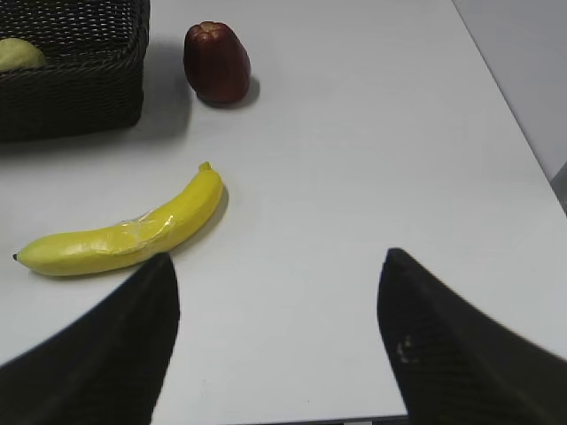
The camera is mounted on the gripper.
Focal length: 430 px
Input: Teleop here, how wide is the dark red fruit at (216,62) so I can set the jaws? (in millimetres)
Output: 75 millimetres
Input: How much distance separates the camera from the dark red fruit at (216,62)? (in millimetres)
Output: 481 millimetres
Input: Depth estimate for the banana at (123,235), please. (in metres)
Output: 0.374 metres
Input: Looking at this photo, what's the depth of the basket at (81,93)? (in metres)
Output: 0.434 metres
